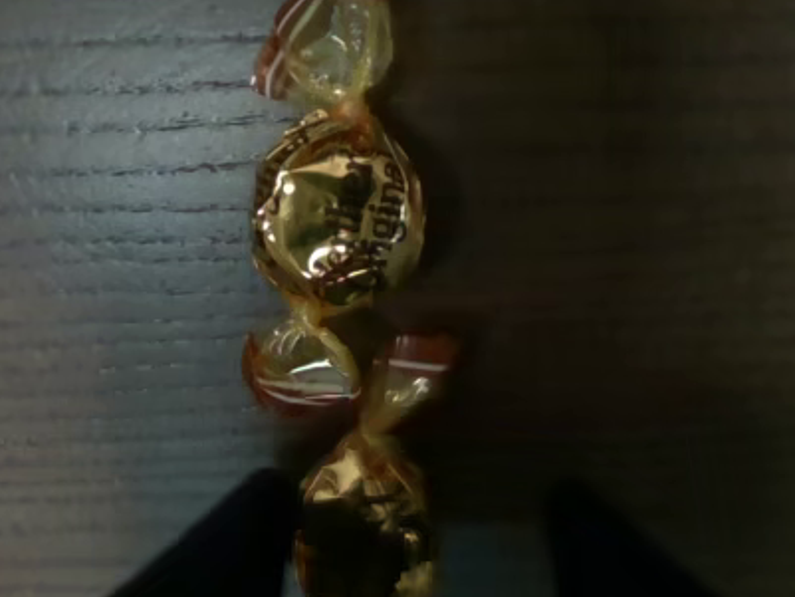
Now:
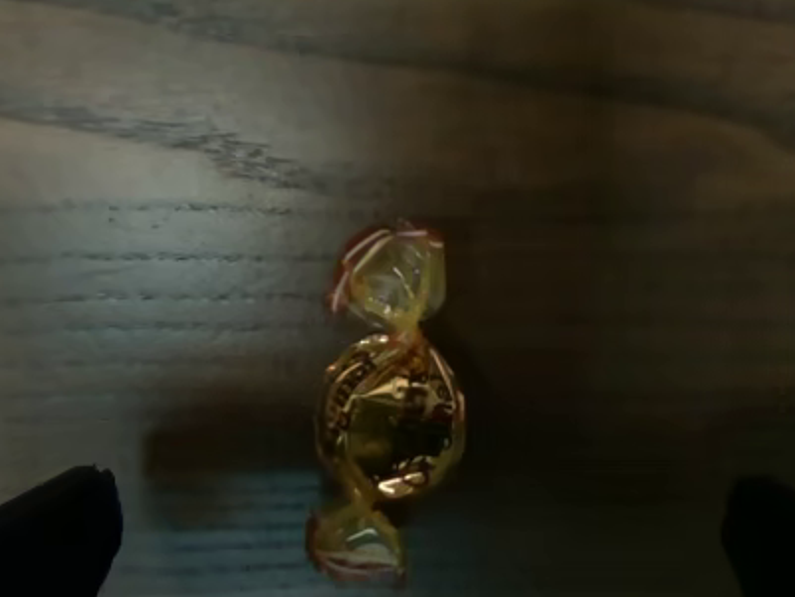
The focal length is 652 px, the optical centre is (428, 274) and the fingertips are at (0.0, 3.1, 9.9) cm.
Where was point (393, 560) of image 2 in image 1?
[345, 387]
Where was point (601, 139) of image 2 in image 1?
out of view
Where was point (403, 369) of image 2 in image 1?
[344, 145]
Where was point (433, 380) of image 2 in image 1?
[380, 156]
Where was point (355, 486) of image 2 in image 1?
[295, 297]
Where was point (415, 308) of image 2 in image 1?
[359, 77]
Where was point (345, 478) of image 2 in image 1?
[283, 288]
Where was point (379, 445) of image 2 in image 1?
[314, 230]
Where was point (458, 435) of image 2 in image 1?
[414, 225]
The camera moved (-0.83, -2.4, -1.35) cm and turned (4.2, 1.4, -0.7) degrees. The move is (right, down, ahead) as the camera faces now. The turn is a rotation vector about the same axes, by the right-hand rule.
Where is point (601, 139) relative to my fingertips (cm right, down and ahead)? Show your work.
Same point in image 1: out of view, so can't triangulate
Depth by eye ≈ 9.9 cm
Right of the camera = (x − centre x) × depth ÷ focal length = (601 − 428) × 9.9 ÷ 652 = 2.6 cm
Down from the camera = (y − centre y) × depth ÷ focal length = (139 − 274) × 9.9 ÷ 652 = -2.0 cm
From the fingertips = (right, down, depth) − fingertips = (2.6, -2.0, 9.9) − (0.0, 3.1, 9.9) = (2.6, -5.1, 0.0) cm
Between the fingers? no
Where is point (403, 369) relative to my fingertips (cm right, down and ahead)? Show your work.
Same point in image 1: (344, 145)
Lens distortion: small
With the camera's turn undone = (344, 145) rotated by (-4.2, -1.4, 0.7) degrees = (330, 193)
Parallax in y = 193 − 369 = -176 px
Pixels from centre = 193 − 274 = -81 px
Depth = (focal length × move down − pixels from centre × move ahead) ÷ parallax = (652 × (-2.4) − (-81) × (-1.35)) ÷ (-176) = (-1564.8 − 109.35) ÷ (-176) = -1674.15 ÷ (-176) = 9.5 cm
Right of the camera = (x − centre x) × depth ÷ focal length = (403 − 428) × 9.5 ÷ 652 = -0.4 cm
Down from the camera = (y − centre y) × depth ÷ focal length = (369 − 274) × 9.5 ÷ 652 = 1.4 cm
From the fingertips = (right, down, depth) − fingertips = (-0.4, 1.4, 9.5) − (0.0, 3.1, 9.9) = (-0.4, -1.7, -0.4) cm
Between the fingers? maybe
